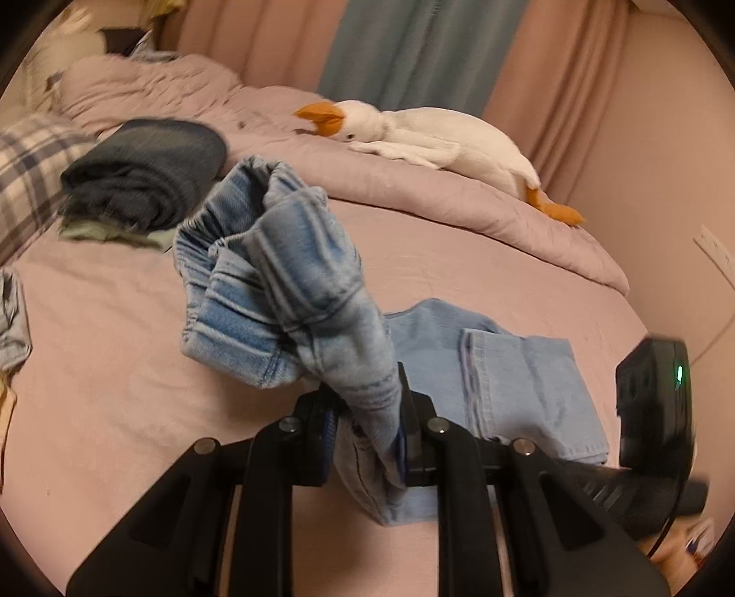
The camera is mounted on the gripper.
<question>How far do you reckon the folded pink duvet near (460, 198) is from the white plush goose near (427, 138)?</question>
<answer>23.2 centimeters</answer>
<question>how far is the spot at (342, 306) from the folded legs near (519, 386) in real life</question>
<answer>26.1 centimeters</answer>
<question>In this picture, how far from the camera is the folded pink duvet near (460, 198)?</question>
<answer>51.0 centimeters</answer>
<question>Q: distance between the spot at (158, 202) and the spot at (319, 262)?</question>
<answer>28.5 centimeters</answer>
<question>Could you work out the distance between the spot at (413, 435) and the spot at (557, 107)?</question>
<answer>170.2 centimeters</answer>
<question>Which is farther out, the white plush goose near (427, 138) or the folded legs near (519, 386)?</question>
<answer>The white plush goose</answer>
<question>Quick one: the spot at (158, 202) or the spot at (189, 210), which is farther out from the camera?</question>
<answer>The spot at (189, 210)</answer>
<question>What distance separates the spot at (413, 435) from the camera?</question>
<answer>7.6 centimeters</answer>
